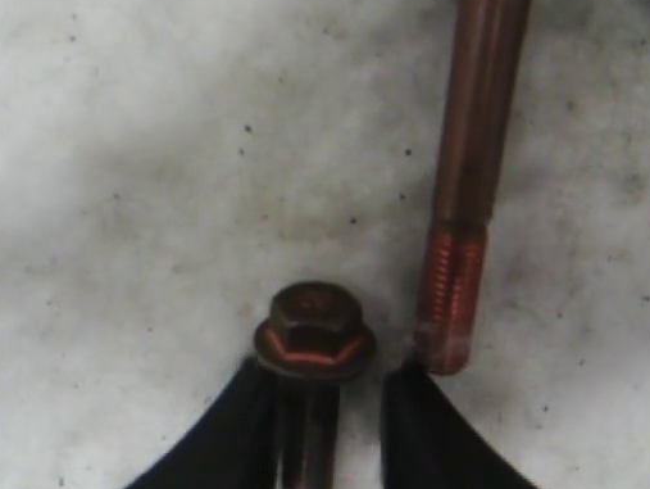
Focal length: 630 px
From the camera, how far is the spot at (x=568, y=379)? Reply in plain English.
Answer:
Somewhere near 118 mm.
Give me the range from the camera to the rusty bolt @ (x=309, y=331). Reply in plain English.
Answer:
It's roughly 101 mm from the lens.
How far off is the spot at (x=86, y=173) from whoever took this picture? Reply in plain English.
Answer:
That's 101 mm.
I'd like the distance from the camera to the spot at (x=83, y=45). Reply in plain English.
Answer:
I'd say 94 mm.
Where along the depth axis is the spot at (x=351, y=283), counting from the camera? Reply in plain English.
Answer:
The spot at (x=351, y=283) sits about 110 mm away.
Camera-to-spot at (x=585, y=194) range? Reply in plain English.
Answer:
Maybe 105 mm.
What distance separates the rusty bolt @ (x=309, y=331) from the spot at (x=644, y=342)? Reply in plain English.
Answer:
About 62 mm.
